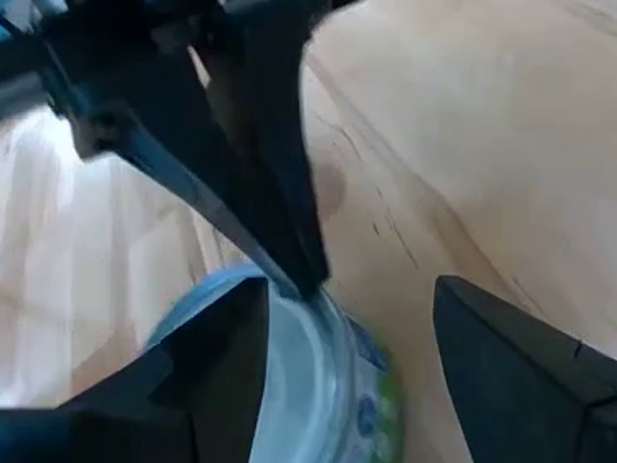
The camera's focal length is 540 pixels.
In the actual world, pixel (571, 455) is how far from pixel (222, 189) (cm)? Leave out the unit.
9.8
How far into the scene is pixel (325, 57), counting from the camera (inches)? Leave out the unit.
10.5
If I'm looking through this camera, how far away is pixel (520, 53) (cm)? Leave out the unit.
19.4
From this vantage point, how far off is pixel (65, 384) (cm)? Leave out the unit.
25.5
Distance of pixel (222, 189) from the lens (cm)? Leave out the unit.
13.7
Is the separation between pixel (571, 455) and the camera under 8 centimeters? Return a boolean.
True
